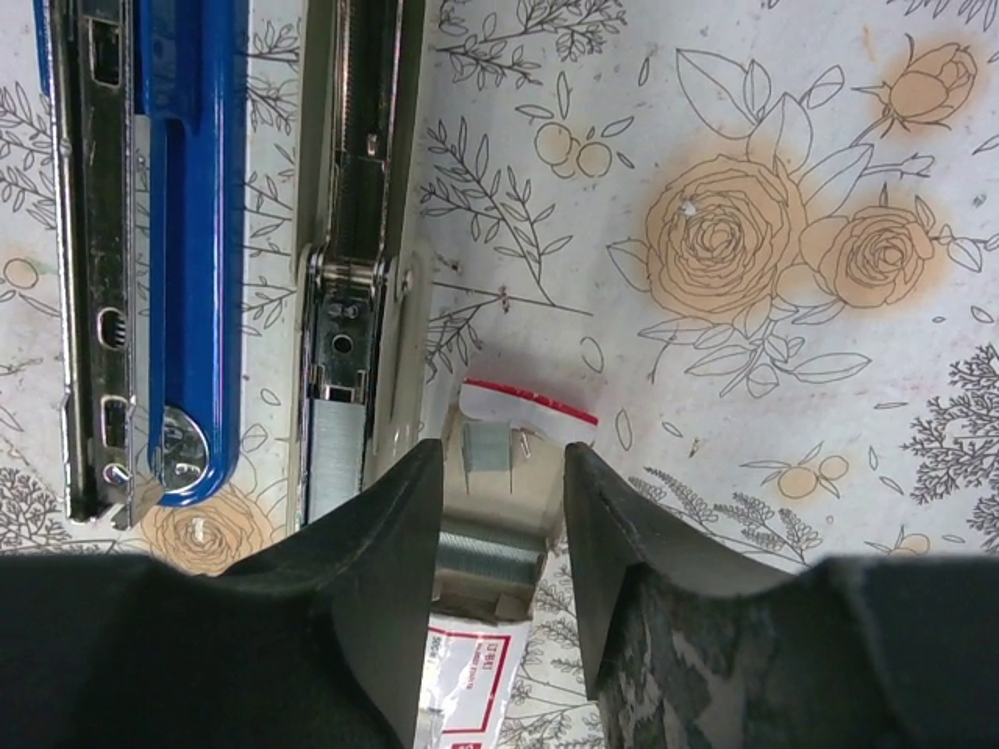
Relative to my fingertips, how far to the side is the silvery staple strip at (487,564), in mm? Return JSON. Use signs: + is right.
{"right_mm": -4}
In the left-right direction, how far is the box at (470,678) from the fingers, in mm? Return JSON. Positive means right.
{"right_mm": -10}
